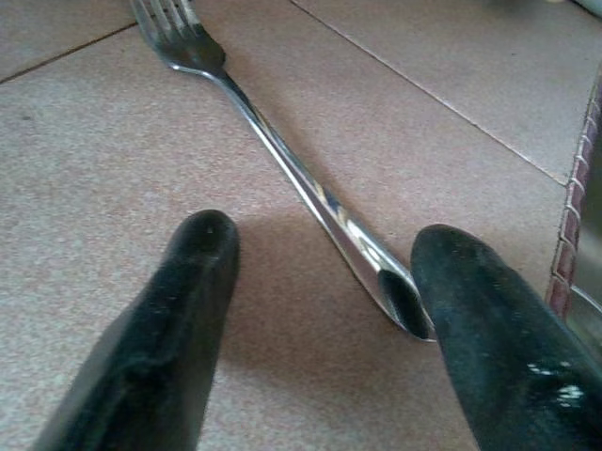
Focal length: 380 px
(1) How far away does the spot at 232,424 sit from the point where this was shot in cm? Leave out the unit.
Solution: 8.9
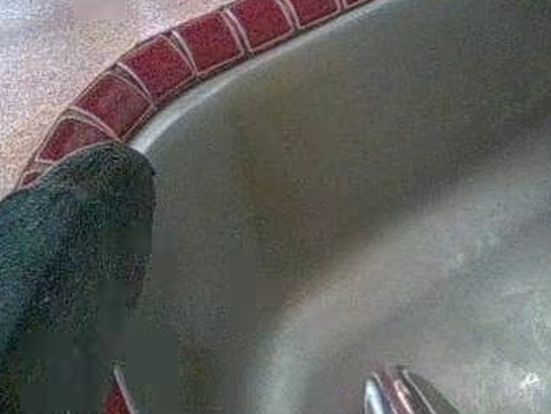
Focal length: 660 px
(2) How far away does the spot at 22,136 sit from the point where this was shot in cm? Leave out the unit.
Solution: 20.4
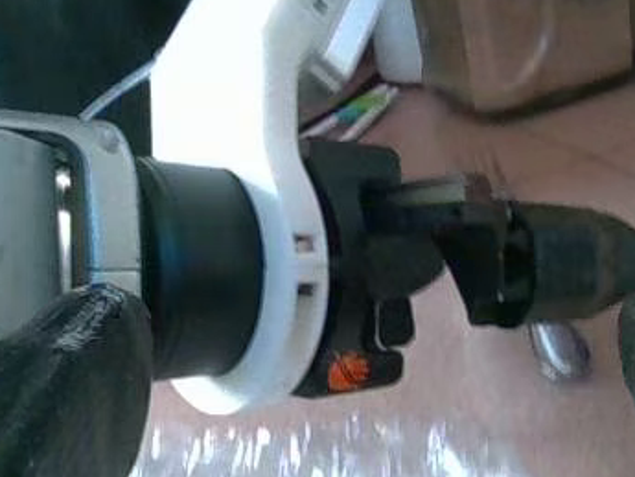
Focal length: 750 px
(3) How far away does the spot at 508,23 sit from the point where this was shot in cm? Leave out the unit.
Solution: 42.0
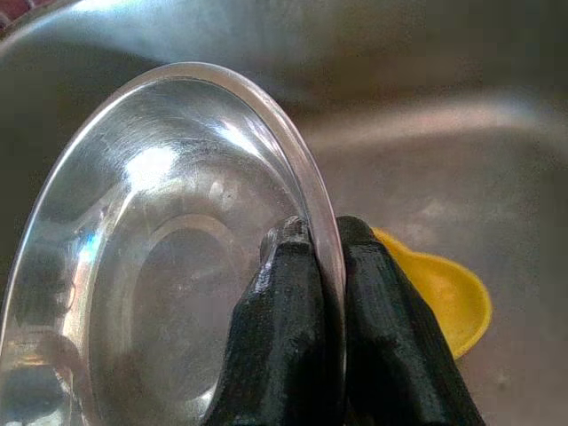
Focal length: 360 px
(4) How far away does the spot at 478,273 sit from the point where this was shot in cm? Leave out the unit.
Solution: 22.4
